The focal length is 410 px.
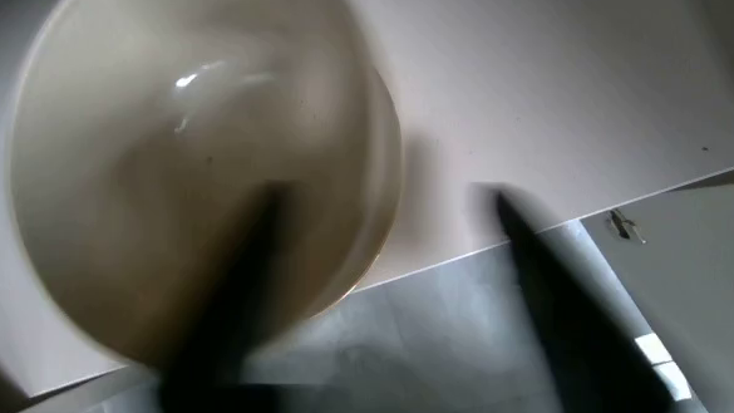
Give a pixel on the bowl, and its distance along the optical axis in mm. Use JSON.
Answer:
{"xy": [185, 166], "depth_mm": 165}

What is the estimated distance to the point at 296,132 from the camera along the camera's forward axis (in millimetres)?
157

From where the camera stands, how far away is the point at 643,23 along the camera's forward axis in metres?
0.179

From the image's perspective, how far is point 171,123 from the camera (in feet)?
0.528

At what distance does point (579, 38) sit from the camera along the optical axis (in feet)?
0.608

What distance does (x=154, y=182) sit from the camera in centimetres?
16.2

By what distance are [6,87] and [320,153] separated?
227 mm

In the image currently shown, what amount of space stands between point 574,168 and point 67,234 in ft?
0.669

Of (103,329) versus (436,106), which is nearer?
(103,329)

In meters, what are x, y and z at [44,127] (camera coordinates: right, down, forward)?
(-0.112, -0.027, 0.140)

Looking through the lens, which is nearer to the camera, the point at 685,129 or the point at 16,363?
the point at 685,129

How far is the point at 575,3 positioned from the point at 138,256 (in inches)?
8.46

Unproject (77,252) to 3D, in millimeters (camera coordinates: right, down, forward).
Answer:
(-102, 16, 143)

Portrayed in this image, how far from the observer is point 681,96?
0.571ft

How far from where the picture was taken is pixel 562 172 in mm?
185

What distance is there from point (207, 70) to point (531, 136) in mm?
141

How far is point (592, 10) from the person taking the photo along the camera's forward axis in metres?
0.184

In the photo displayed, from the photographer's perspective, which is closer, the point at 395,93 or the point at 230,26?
the point at 230,26
